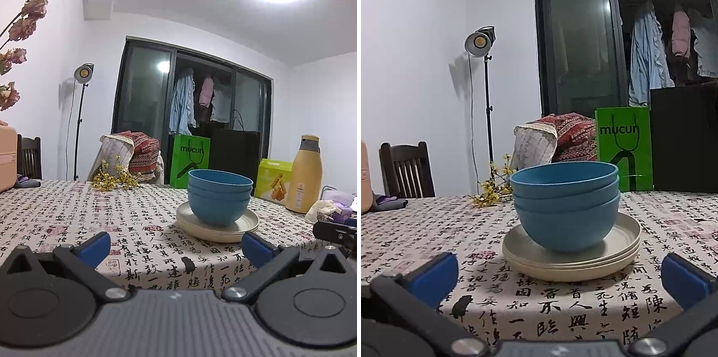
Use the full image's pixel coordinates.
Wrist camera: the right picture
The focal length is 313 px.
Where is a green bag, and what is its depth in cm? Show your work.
Location: (623, 148)
Endpoints: (597, 150), (651, 147)
Size in the image = √((651 − 597)² + (150 − 147)²) = 54 px
Real size ≈ 18.2 cm
Distance from the camera = focal length × real size / size in the image = 313 × 18.2 / 54 = 105.5 cm
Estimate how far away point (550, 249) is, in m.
0.43
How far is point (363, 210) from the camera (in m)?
0.85
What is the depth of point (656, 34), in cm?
288.7
